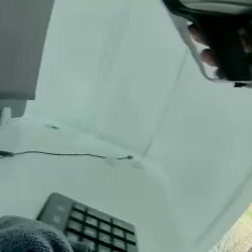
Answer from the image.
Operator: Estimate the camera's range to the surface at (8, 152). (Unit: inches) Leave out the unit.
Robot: 10.4
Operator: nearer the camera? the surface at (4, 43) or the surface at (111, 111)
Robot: surface at (4, 43)
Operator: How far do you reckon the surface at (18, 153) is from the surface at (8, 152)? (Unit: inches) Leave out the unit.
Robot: 1.1
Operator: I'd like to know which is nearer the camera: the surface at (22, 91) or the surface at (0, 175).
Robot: surface at (0, 175)
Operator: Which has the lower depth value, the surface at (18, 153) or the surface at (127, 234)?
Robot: surface at (127, 234)
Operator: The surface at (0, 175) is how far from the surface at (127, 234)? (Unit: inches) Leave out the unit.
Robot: 8.4
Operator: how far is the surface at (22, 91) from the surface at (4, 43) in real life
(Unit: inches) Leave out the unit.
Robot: 4.8
